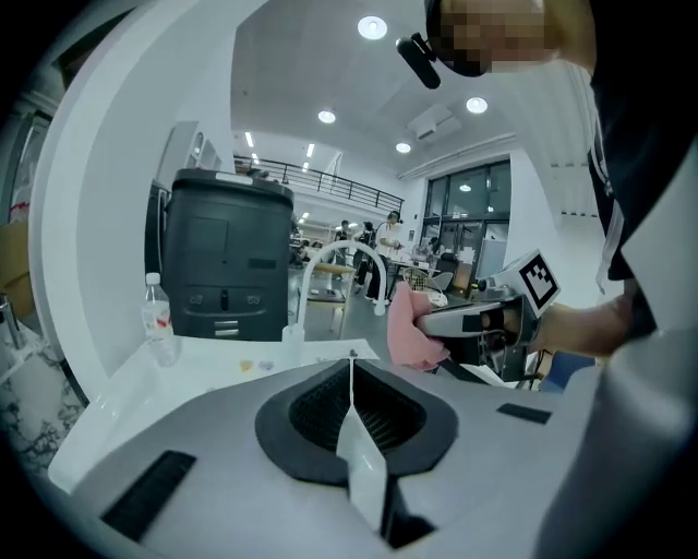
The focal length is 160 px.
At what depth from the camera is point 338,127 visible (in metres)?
4.17

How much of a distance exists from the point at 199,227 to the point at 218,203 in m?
0.12

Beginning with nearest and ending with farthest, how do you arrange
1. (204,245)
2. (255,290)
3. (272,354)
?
(272,354) → (204,245) → (255,290)

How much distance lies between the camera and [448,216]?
522.8 centimetres

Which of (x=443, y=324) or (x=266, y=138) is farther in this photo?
(x=266, y=138)

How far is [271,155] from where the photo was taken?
14.863ft

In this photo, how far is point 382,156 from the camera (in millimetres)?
5510

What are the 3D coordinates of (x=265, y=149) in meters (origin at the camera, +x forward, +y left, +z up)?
(4.345, 2.824, 4.319)

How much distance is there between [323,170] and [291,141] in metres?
1.53

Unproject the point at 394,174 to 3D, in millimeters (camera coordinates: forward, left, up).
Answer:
(6332, -1956, 4480)

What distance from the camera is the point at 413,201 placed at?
6388mm

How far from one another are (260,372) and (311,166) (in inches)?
256.63

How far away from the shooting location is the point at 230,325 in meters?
0.59

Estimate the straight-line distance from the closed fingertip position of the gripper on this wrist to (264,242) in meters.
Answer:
0.66

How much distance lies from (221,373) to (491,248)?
5658 millimetres

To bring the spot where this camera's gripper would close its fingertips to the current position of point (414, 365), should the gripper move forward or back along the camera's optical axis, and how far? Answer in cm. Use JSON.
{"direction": "forward", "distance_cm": 5.2}

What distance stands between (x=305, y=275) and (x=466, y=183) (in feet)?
22.53

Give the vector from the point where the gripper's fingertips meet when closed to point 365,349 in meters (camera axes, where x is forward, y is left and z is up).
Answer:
(0.424, -0.049, -0.198)

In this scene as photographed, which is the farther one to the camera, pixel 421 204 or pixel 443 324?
pixel 421 204

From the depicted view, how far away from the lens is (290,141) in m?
4.43

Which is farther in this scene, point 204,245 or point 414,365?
point 204,245

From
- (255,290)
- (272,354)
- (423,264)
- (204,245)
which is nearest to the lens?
(272,354)

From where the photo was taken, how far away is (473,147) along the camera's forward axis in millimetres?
3432

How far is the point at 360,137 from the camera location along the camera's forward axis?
459.3 cm

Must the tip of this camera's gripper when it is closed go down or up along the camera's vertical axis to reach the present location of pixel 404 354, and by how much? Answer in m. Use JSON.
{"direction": "down", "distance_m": 0.034}

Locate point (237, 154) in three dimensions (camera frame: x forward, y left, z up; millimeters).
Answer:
(3885, 3567, 3901)

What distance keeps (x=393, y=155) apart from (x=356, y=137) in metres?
1.67
